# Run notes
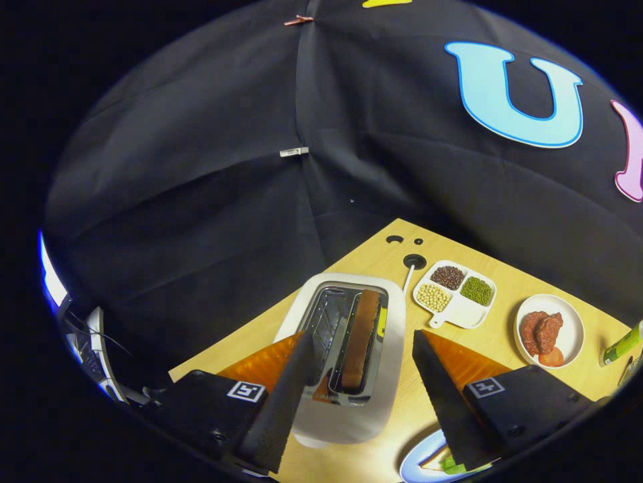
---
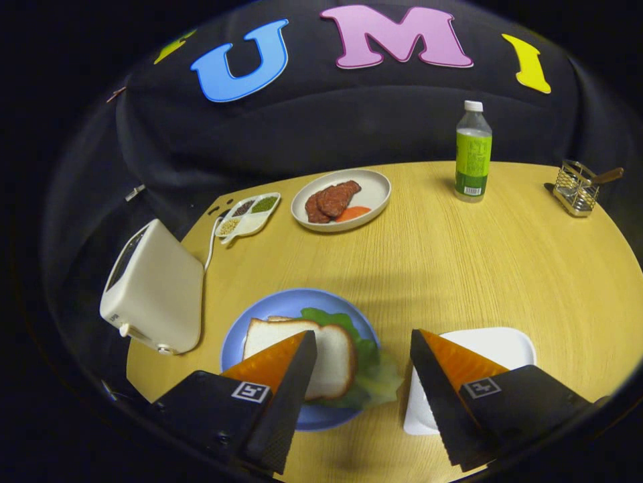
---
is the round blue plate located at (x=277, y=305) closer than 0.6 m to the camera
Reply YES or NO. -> YES
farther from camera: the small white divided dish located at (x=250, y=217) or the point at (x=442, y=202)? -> small white divided dish located at (x=250, y=217)
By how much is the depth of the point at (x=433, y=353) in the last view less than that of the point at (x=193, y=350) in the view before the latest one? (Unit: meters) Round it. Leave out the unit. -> 0.60
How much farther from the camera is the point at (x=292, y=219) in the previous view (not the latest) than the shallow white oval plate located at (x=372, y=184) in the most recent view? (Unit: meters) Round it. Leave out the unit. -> 0.38
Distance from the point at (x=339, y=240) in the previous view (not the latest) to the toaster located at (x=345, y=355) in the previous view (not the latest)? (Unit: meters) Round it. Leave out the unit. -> 0.74
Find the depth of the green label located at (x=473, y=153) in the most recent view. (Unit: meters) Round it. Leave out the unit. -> 0.26
